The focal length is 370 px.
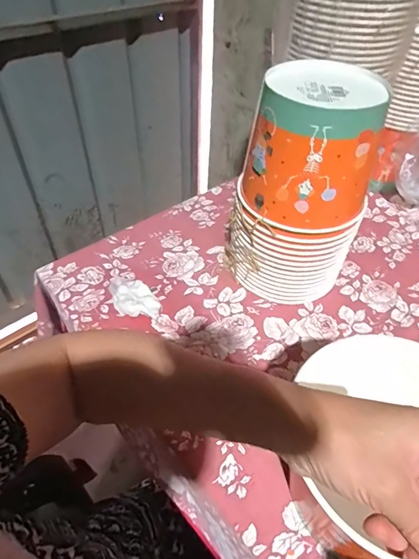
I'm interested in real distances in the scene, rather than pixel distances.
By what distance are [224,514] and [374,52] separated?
0.579m

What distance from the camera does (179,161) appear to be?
1.474 metres

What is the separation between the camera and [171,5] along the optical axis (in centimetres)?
113.0

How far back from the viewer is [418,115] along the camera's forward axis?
0.597 m

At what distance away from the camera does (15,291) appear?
4.320 feet

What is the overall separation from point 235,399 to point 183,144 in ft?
4.401

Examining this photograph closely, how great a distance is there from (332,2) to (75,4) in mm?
997

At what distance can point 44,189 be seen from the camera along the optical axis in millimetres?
1211

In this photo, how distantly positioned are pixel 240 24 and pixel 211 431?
123.0cm

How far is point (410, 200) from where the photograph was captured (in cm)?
66.1

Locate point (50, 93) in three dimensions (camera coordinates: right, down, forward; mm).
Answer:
(-460, -539, 1076)

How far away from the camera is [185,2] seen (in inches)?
45.16

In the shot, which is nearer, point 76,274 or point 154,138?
point 76,274

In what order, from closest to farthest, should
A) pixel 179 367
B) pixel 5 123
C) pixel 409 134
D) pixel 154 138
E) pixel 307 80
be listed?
pixel 179 367, pixel 307 80, pixel 409 134, pixel 5 123, pixel 154 138

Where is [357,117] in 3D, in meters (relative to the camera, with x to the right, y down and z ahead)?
(0.140, -0.152, 0.350)

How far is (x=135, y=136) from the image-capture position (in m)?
1.327

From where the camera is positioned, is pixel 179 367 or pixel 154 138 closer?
pixel 179 367

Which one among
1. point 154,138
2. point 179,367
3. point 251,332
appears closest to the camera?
point 179,367

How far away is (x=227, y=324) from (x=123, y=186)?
1056mm

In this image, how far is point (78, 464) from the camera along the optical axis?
0.618m

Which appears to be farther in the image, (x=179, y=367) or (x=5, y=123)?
(x=5, y=123)

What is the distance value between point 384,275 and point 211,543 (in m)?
0.445

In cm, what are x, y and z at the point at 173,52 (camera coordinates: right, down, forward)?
(-12.1, -76.1, 124.6)
